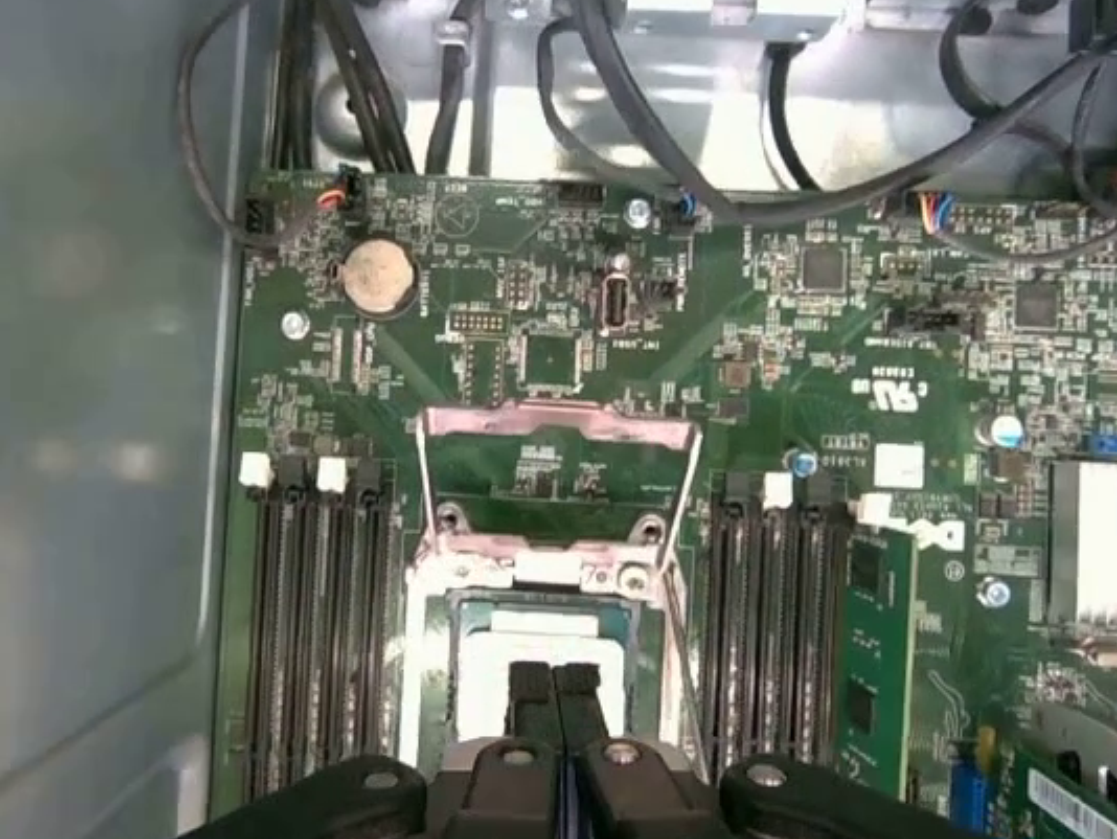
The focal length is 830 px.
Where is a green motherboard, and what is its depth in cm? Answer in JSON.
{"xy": [519, 394], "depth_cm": 22.8}
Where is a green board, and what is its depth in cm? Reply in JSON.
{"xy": [850, 342], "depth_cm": 22.7}
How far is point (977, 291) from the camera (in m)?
0.22
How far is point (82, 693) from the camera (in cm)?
16.7
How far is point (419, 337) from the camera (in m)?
0.23
